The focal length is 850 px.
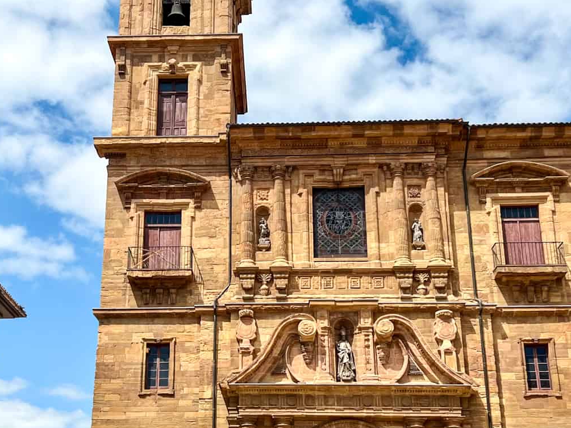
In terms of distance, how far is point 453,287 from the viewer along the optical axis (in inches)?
1123

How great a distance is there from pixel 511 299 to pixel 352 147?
749cm

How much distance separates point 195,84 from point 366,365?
39.9ft

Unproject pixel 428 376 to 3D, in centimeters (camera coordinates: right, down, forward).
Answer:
(450, 513, 2676)

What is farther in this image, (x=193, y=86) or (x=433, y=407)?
(x=193, y=86)

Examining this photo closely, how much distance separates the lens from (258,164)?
2986cm

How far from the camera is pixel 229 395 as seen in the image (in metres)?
26.5

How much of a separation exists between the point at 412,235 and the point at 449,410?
6066mm

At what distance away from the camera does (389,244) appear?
95.0 ft

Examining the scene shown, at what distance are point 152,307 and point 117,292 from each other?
1.37 meters

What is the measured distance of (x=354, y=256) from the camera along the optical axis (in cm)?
2900

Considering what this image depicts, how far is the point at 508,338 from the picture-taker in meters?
28.0

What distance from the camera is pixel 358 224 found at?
29.5m

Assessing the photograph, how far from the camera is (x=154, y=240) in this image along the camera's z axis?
29144 millimetres

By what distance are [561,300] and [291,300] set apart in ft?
29.4

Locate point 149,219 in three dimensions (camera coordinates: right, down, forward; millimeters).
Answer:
(-4767, 187, 29437)

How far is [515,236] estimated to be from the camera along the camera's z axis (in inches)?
1165

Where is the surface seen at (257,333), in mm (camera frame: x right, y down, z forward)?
(-905, 3892, 27423)

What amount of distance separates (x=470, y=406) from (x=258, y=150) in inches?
441
